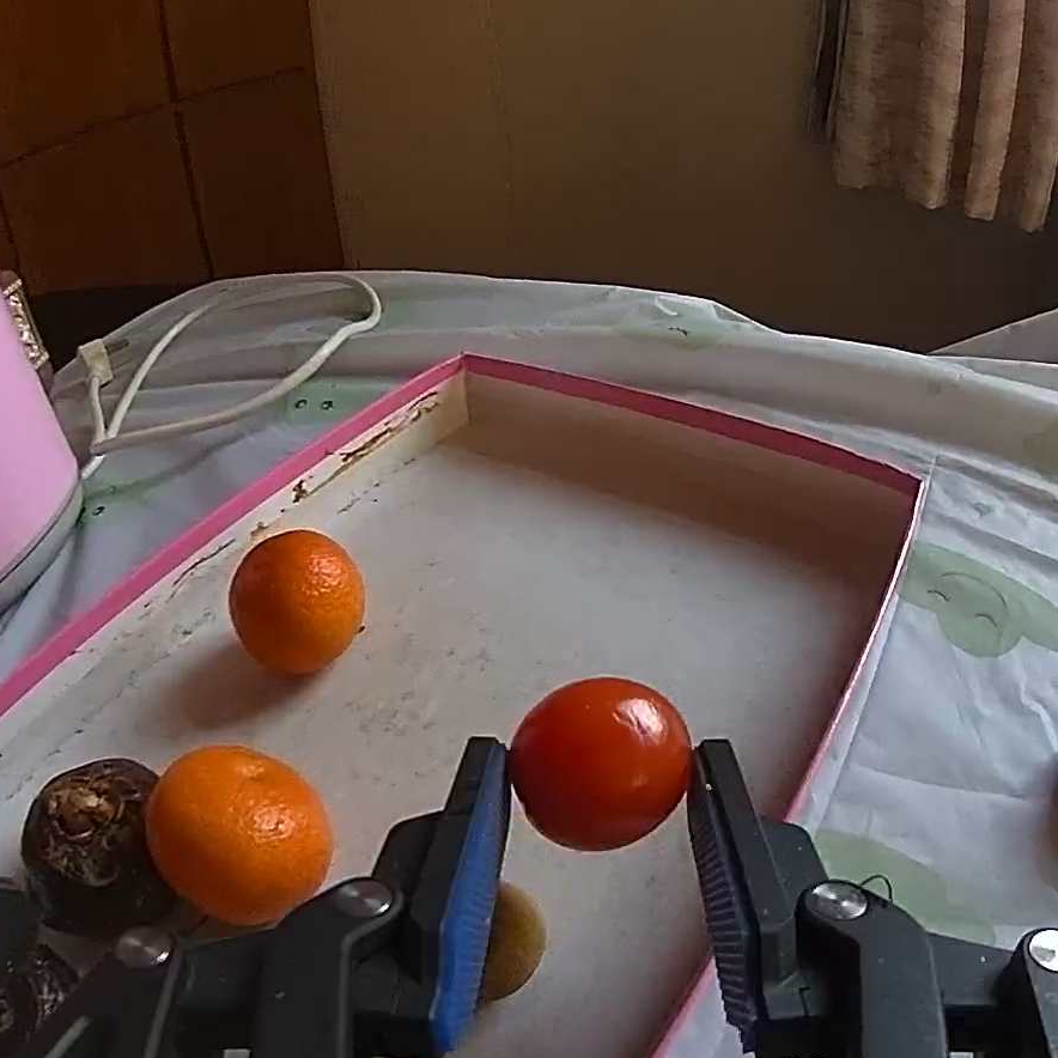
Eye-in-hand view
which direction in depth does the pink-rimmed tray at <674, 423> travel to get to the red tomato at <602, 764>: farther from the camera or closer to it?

closer

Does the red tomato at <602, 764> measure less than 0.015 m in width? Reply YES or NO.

NO

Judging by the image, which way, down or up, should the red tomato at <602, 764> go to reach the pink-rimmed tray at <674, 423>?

up

